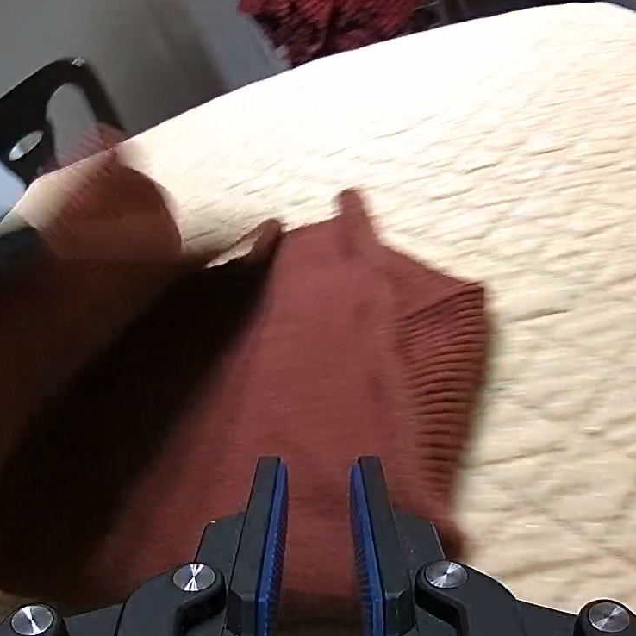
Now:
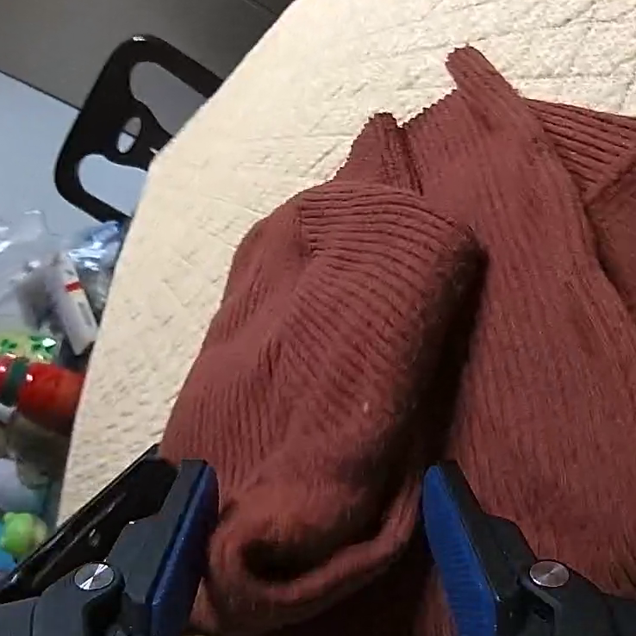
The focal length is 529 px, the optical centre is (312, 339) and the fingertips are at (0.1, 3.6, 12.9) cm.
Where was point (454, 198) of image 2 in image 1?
[305, 290]
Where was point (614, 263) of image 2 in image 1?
[406, 361]
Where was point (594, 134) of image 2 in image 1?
[423, 279]
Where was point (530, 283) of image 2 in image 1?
[344, 358]
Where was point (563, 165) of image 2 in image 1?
[392, 291]
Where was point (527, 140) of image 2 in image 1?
[373, 269]
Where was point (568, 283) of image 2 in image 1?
[371, 366]
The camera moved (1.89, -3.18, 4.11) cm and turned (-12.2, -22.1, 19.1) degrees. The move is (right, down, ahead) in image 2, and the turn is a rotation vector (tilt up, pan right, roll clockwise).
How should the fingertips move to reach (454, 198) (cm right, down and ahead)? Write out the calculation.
In image 1: (305, 290)
Lens distortion: too large to triangulate
Estimated depth: about 16.6 cm
Right of the camera: about 4.7 cm
Down from the camera: about -4.6 cm
Offset = (right, down, depth) - fingertips = (4.7, -4.6, 16.6) - (0.1, 3.6, 12.9) = (4.6, -8.2, 3.7) cm
Between the fingers? no
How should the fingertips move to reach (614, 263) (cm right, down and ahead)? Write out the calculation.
In image 1: (406, 361)
Lens distortion: too large to triangulate
Estimated depth: about 11.6 cm
Right of the camera: about 7.5 cm
Down from the camera: about -1.9 cm
Offset = (right, down, depth) - fingertips = (7.5, -1.9, 11.6) - (0.1, 3.6, 12.9) = (7.4, -5.5, -1.3) cm
Between the fingers? no
